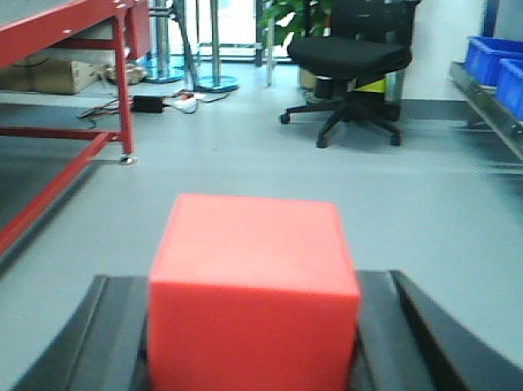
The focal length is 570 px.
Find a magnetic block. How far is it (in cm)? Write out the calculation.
Position in the image: (255, 296)
Opposite edges: (148, 315), (355, 328)
Size in the image = √((355 − 148)² + (328 − 315)²) = 207 px
True size ≈ 3.7 cm
Distance from the camera = focal length × true size ÷ size in the image = 570 × 3.7 ÷ 207 = 10.2 cm
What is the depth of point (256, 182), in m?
2.44
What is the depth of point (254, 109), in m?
3.37
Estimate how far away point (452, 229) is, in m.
2.04
